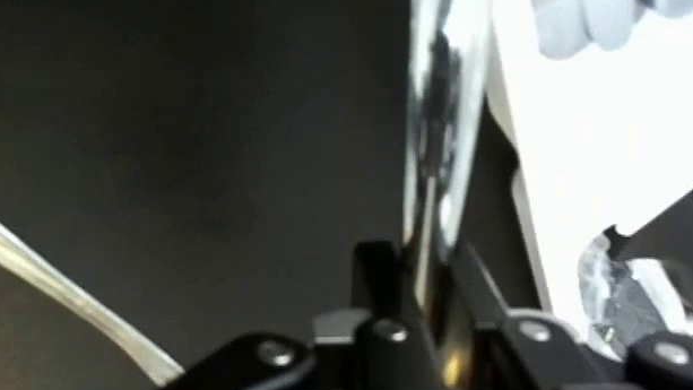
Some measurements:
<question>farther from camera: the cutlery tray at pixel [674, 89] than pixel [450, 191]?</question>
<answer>Yes.</answer>
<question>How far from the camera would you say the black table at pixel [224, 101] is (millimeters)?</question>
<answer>195</answer>
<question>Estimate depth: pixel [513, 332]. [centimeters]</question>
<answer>13.0</answer>
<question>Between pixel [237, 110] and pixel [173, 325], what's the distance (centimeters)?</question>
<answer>6.9</answer>
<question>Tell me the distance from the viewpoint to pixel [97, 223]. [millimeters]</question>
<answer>199</answer>
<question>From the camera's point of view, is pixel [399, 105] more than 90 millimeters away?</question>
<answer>Yes.</answer>
